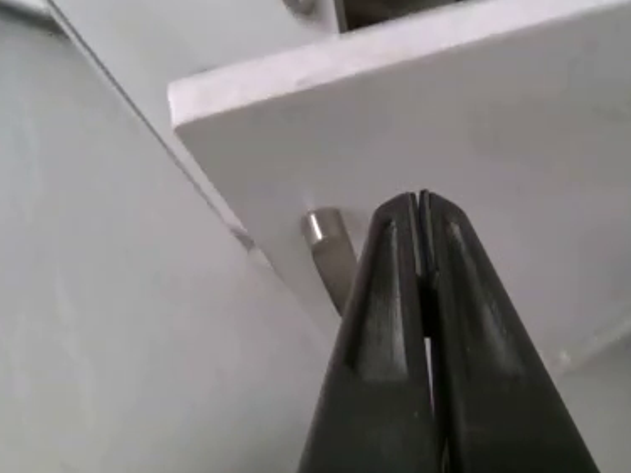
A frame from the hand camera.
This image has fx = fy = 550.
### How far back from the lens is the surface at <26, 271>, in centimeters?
115.2

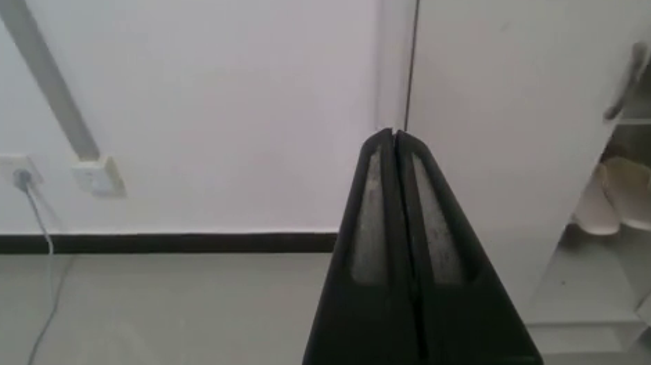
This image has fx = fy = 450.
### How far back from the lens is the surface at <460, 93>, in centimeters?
51.9

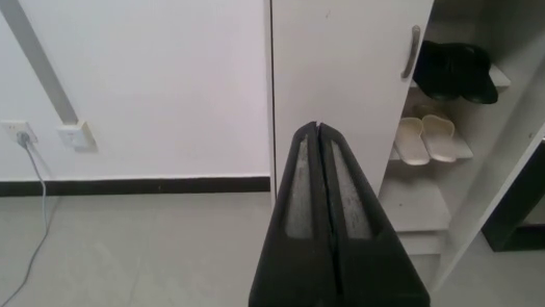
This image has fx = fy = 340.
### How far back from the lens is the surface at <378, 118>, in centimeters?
72.5

